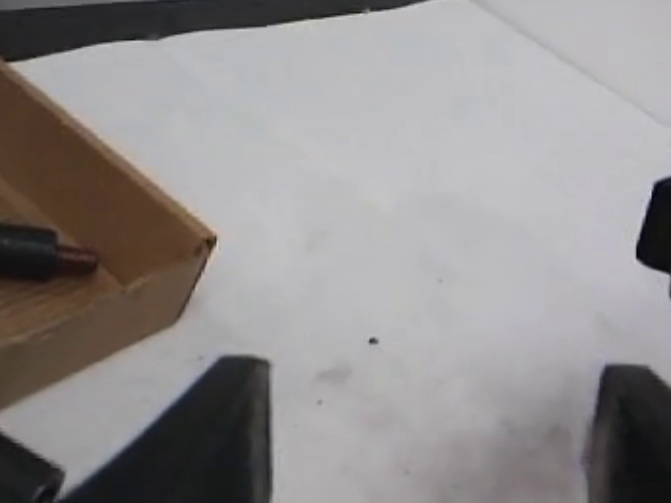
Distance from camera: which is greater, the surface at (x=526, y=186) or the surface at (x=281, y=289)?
The surface at (x=526, y=186)
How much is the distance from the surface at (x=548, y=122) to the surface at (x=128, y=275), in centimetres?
Approx. 38.8cm
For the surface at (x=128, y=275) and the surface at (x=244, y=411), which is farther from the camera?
The surface at (x=128, y=275)
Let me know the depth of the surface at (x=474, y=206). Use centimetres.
Approx. 52.8cm
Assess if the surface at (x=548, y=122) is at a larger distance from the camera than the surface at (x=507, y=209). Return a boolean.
True
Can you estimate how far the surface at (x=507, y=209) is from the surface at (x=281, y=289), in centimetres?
Approx. 18.2cm
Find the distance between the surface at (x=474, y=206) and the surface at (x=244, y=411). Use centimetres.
Approx. 43.2cm
